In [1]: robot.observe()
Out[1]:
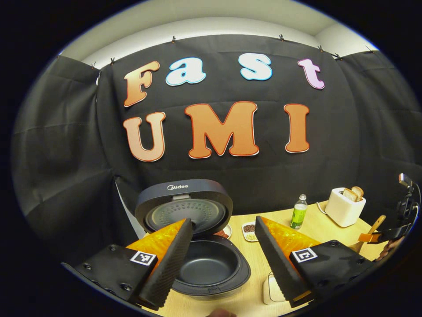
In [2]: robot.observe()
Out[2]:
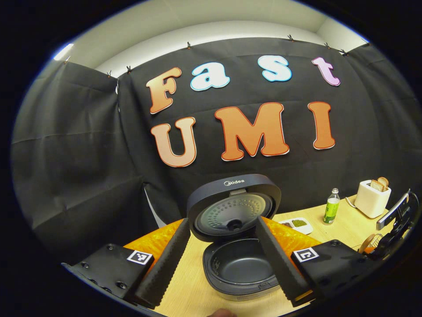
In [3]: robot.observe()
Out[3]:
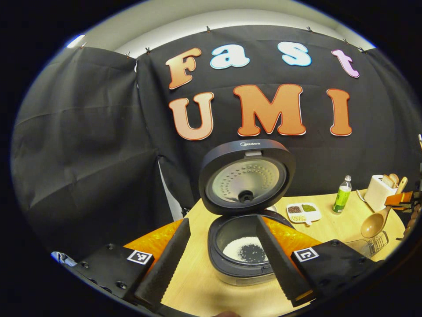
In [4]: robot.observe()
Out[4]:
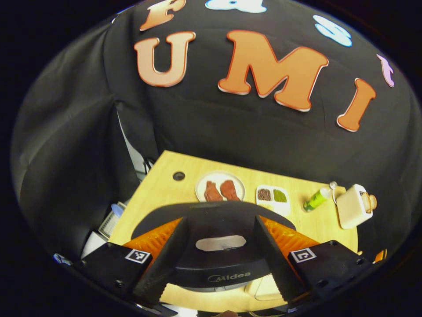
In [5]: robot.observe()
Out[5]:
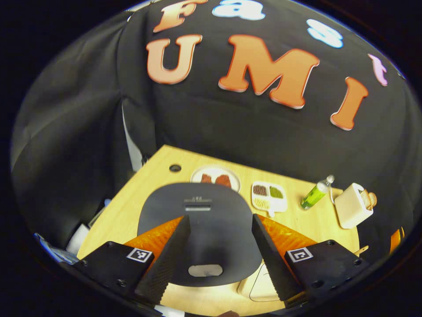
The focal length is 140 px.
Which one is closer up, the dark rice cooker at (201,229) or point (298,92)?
the dark rice cooker at (201,229)
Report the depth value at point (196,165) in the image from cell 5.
~0.672 metres
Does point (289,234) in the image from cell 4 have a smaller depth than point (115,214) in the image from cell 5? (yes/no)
yes
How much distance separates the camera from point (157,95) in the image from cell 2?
~0.834 metres
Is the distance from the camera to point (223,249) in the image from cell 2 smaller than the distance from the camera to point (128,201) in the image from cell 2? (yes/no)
yes
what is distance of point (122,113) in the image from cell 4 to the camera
~0.737 metres
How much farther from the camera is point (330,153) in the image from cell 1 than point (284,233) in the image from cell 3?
0.508 metres
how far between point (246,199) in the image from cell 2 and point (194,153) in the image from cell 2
~0.584 metres
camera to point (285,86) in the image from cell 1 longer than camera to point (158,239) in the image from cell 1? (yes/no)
yes
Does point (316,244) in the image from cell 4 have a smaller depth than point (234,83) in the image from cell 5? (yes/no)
yes
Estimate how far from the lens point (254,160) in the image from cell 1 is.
~0.683 metres
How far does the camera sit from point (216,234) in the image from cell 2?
~0.350 metres
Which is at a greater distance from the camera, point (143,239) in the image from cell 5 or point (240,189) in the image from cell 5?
point (240,189) in the image from cell 5
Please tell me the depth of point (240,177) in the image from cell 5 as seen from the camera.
~0.622 metres
